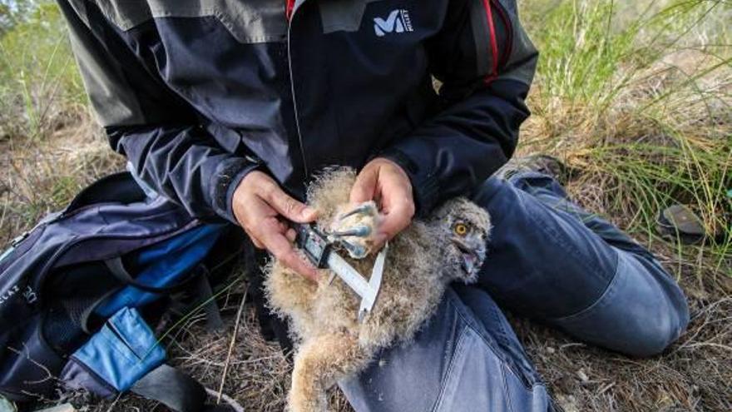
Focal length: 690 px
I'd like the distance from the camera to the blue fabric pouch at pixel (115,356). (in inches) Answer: 38.6 inches
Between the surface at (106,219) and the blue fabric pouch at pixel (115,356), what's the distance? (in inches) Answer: 8.4 inches
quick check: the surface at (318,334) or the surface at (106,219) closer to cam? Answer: The surface at (318,334)
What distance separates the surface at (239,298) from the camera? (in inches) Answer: 45.2 inches
